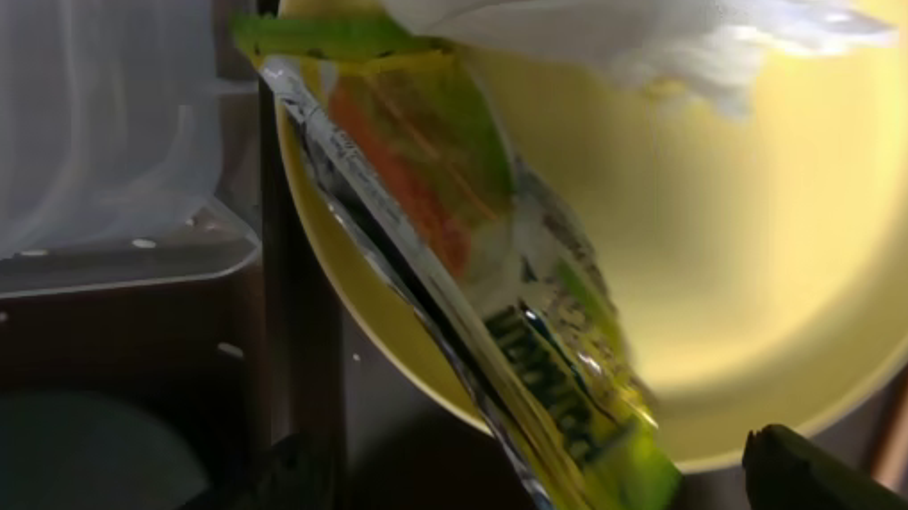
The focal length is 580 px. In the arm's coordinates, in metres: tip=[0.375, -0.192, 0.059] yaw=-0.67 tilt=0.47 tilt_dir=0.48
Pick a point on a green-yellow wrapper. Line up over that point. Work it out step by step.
Green-yellow wrapper: at (486, 263)
Where the gripper would land: (507, 425)
Gap right in the image ~ -0.001 m
Gap up in the image ~ 0.031 m
Image right, in the arm's axes = (cos(yaw), sin(yaw)) = (cos(-0.67), sin(-0.67)) = (0.784, -0.621)
Image up, in the arm's axes = (-sin(yaw), cos(yaw)) = (0.621, 0.784)
Move = gap right * image right + gap up * image up = -0.001 * (0.784, -0.621) + 0.031 * (0.621, 0.784) = (0.018, 0.025) m
New position = tip + move = (0.375, -0.192) + (0.018, 0.025) = (0.393, -0.167) m
Distance to move = sqrt(0.018**2 + 0.025**2) = 0.031 m
Lined up already (within 0.02 m)? 0.031 >= 0.02, so no
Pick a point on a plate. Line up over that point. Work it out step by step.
Plate: at (784, 225)
Where the gripper would land: (507, 425)
Gap right in the image ~ 0.086 m
Gap up in the image ~ 0.041 m
Image right, in the arm's axes = (cos(yaw), sin(yaw)) = (cos(-0.67), sin(-0.67)) = (0.784, -0.621)
Image up, in the arm's axes = (-sin(yaw), cos(yaw)) = (0.621, 0.784)
Move = gap right * image right + gap up * image up = 0.086 * (0.784, -0.621) + 0.041 * (0.621, 0.784) = (0.093, -0.021) m
New position = tip + move = (0.375, -0.192) + (0.093, -0.021) = (0.468, -0.213) m
Distance to move = sqrt(0.093**2 + (-0.021)**2) = 0.095 m
Lined up already (within 0.02 m)? 0.095 >= 0.02, so no
